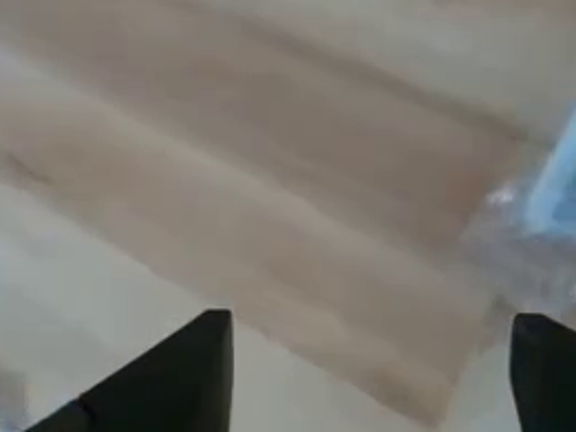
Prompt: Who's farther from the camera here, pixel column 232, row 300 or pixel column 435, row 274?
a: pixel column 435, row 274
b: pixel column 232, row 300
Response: b

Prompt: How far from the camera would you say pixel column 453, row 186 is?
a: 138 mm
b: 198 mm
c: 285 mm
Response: a

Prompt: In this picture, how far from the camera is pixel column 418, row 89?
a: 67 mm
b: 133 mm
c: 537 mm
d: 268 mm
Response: b

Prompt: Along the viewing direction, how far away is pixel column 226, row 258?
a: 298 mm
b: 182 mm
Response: b

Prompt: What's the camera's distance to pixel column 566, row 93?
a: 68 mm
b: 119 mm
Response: b

